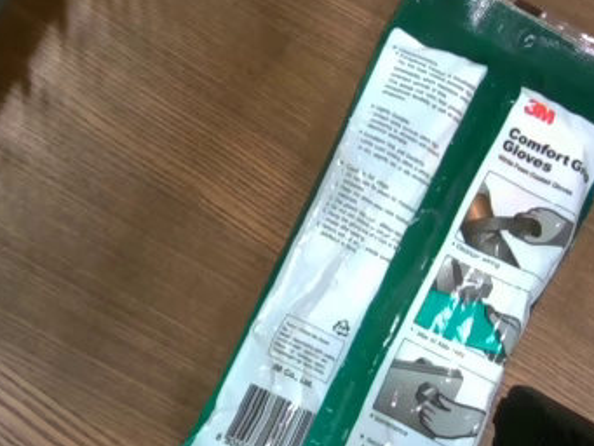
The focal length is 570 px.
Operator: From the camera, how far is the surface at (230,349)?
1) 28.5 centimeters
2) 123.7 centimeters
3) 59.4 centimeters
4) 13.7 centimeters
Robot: 1)
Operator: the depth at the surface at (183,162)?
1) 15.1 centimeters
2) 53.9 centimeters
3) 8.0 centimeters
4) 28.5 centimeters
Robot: 4)
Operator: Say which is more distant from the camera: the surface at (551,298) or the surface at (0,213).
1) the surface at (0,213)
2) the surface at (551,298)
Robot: 2)
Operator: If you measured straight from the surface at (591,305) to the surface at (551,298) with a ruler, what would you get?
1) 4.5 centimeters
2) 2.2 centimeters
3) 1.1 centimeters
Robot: 2)
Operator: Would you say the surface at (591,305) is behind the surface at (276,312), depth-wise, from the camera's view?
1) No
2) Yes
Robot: 2)
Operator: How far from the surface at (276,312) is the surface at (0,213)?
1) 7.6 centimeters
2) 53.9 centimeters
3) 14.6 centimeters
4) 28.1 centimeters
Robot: 3)
